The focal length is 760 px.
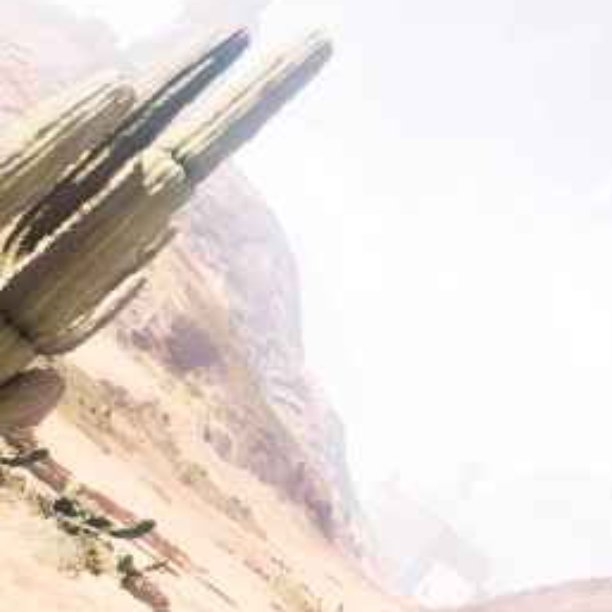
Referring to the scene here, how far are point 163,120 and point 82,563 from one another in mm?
4034

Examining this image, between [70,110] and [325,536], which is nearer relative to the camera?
[70,110]

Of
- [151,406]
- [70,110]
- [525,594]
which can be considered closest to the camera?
[70,110]

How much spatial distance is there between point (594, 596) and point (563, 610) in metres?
3.83

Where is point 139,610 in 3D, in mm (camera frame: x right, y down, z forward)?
(-1357, 2589, 6651)

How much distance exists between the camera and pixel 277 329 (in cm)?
7723

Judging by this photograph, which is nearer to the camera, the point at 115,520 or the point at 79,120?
the point at 79,120

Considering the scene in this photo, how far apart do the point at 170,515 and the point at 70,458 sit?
2629 mm

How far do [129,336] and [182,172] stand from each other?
33.6m

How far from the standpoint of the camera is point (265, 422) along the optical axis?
1844 inches

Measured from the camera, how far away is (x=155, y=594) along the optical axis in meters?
7.67

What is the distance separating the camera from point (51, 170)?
11.9 feet

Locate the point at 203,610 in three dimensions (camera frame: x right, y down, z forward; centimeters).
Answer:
(-106, 334, 848)

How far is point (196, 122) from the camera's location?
4192mm

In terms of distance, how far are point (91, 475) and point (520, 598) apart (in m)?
39.6

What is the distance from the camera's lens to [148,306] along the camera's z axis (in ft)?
131

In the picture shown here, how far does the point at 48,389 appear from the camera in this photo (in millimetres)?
4108

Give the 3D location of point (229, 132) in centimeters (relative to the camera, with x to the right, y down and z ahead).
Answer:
(-37, -91, 418)

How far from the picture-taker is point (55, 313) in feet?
12.8

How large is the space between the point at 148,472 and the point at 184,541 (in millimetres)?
4178

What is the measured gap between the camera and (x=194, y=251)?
67086 mm

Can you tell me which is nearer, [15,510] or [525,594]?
[15,510]

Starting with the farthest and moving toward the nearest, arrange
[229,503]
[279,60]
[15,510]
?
1. [229,503]
2. [15,510]
3. [279,60]
